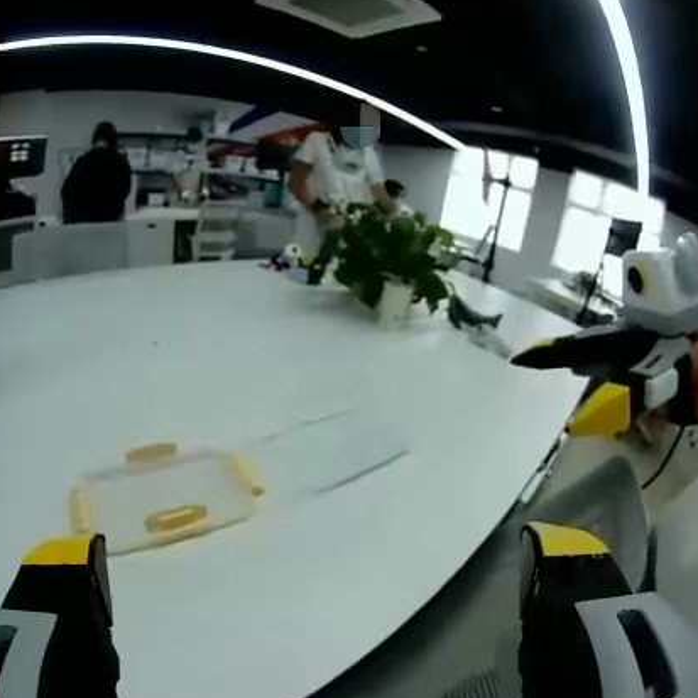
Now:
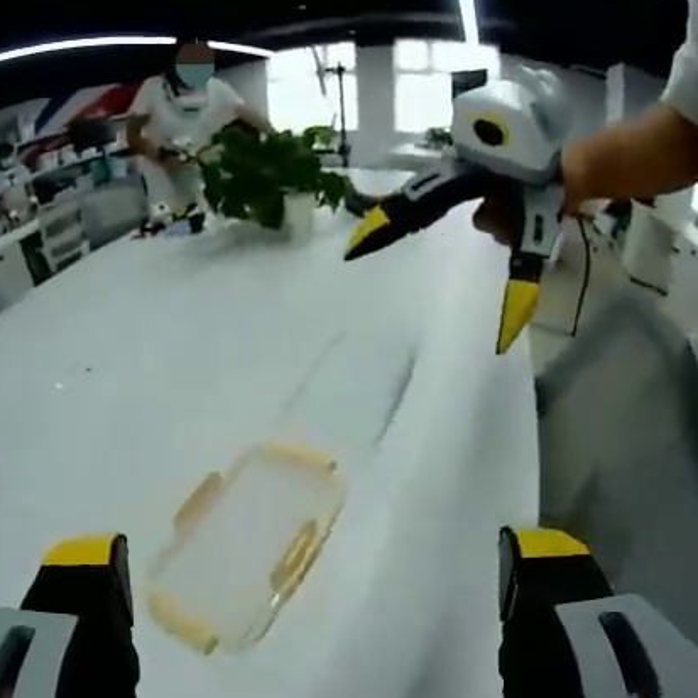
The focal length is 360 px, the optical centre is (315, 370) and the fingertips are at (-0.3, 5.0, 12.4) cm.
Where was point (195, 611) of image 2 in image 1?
[94, 514]
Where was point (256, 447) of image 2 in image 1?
[222, 452]
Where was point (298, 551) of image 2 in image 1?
[175, 517]
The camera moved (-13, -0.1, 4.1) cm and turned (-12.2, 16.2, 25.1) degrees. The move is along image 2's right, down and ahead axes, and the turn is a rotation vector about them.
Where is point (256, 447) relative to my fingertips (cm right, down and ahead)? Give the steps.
Match in image 1: (222, 452)
Lens distortion: small
Without the rotation = (222, 452) rotated by (12.2, -16.2, -25.1) degrees = (143, 437)
Parallax in x = 143 − 256 = -113 px
Pixels from centre = 143 − 315 = -172 px
Depth = (focal length × move right − pixels from centre × move ahead) / parallax = (360 × (-13) − (-172) × 4.1) / (-113) = (-4680 − (-705.2)) / (-113) = -3974.8 / (-113) = 35.2 cm
Right of the camera ≈ -5.9 cm
Down from the camera ≈ 7.7 cm
Offset = (right, down, depth) − fingertips = (-5.9, 7.7, 35.2) − (-0.3, 5.0, 12.4) = (-5.6, 2.7, 22.8) cm
Between the fingers? no
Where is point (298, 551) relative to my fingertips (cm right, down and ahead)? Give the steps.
Match in image 1: (175, 517)
Lens distortion: significant, but it mostly cancels in the depth
Without the rotation = (175, 517) rotated by (12.2, -16.2, -25.1) degrees = (130, 517)
Parallax in x = 130 − 298 = -168 px
Pixels from centre = 130 − 315 = -185 px
Depth = (focal length × move right − pixels from centre × move ahead) / parallax = (360 × (-13) − (-185) × 4.1) / (-168) = (-4680 − (-758.5)) / (-168) = -3921.5 / (-168) = 23.3 cm
Right of the camera ≈ -1.2 cm
Down from the camera ≈ 12.9 cm
Offset = (right, down, depth) − fingertips = (-1.2, 12.9, 23.3) − (-0.3, 5.0, 12.4) = (-0.9, 7.9, 10.9) cm
Between the fingers? no
